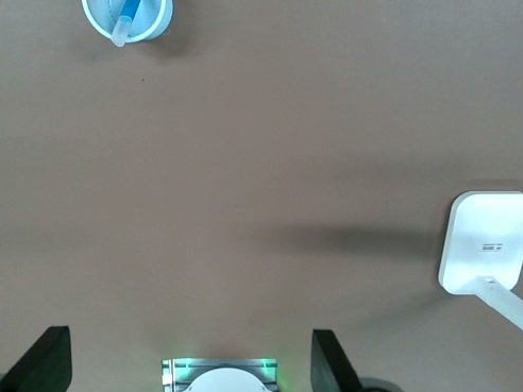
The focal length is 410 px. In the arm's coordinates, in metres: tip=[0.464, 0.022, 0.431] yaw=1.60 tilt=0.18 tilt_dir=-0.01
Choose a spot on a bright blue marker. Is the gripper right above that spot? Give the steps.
Bright blue marker: pixel (121, 28)
Spot straight below the gripper: (213, 142)
Error right in the picture ≈ -0.096 m
Error up in the picture ≈ 0.145 m
Picture right, in the arm's axes = (cos(yaw), sin(yaw)) = (cos(1.60), sin(1.60)) = (-0.029, 1.000)
Picture up, in the arm's axes = (-sin(yaw), cos(yaw)) = (-1.000, -0.029)
Move = error right · picture right + error up · picture up = -0.096 · (-0.029, 1.000) + 0.145 · (-1.000, -0.029) = (-0.142, -0.100) m
Goal = tip + move = (0.464, 0.022) + (-0.142, -0.100) = (0.322, -0.078) m
Length of the move = √((-0.142)² + (-0.100)²) = 0.174 m
Lined up (within 0.02 m)? 0.174 ≥ 0.02, so no
